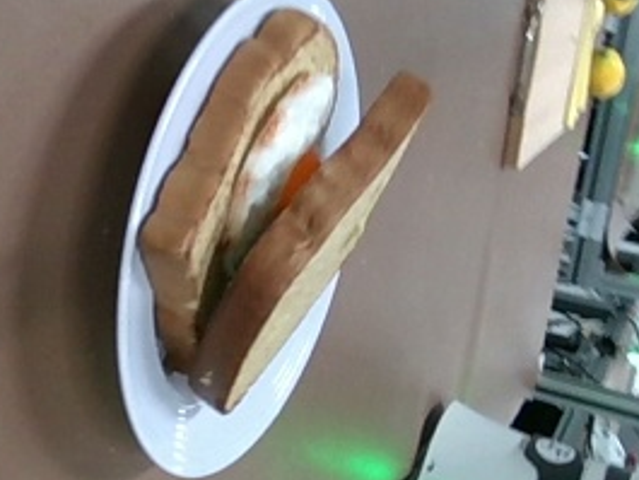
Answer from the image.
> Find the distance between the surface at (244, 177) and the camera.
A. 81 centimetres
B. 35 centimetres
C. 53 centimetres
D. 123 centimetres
B.
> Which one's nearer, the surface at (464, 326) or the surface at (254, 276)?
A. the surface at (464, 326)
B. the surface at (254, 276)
B.
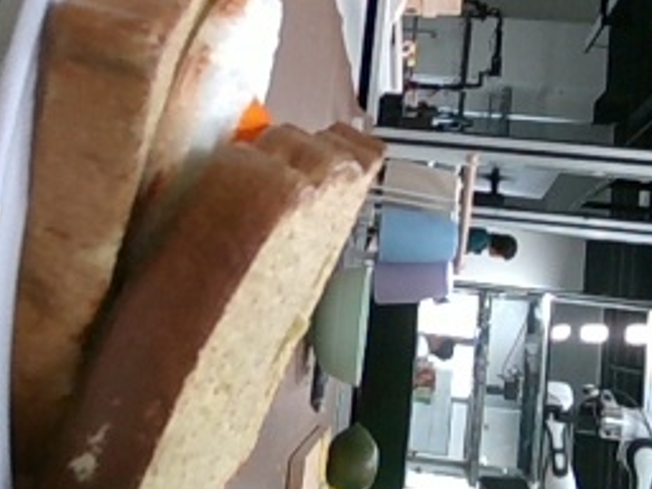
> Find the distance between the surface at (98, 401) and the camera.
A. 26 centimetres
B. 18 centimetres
B.
